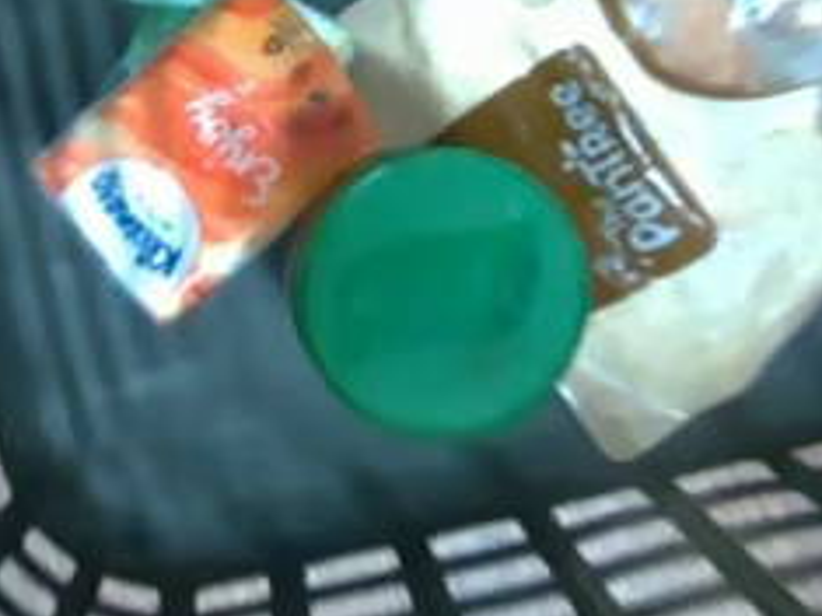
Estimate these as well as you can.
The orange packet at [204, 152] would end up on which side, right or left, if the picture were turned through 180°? right
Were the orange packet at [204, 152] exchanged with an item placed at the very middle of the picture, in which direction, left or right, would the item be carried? left
